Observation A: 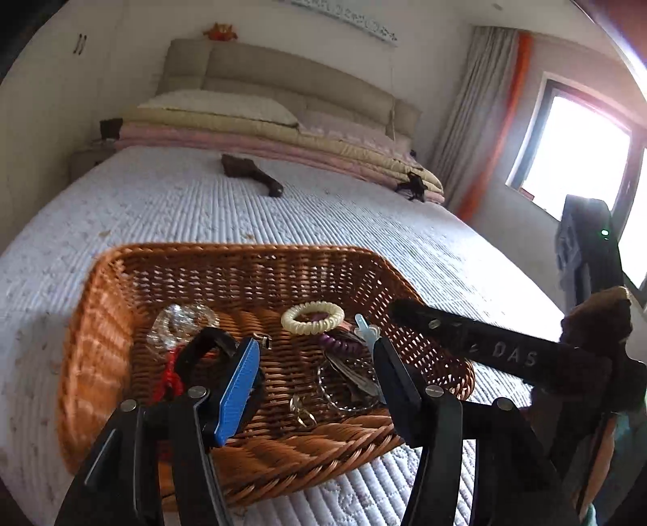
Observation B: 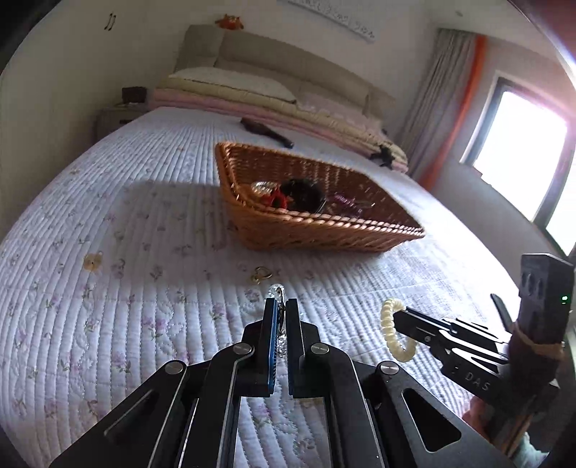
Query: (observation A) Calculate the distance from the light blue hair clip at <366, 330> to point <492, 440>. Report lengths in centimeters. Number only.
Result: 14.7
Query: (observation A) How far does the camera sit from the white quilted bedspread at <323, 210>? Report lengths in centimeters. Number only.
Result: 55.5
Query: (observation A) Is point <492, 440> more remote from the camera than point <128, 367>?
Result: Nope.
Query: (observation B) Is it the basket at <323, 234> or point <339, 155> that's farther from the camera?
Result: point <339, 155>
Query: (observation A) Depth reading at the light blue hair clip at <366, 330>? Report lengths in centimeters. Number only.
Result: 19.7
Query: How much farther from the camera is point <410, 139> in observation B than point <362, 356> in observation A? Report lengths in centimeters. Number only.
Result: 171.2
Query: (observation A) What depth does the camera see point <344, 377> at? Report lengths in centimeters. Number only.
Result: 18.4
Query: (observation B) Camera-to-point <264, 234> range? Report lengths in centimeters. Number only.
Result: 20.0
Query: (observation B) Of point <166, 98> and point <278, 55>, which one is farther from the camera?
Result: point <278, 55>
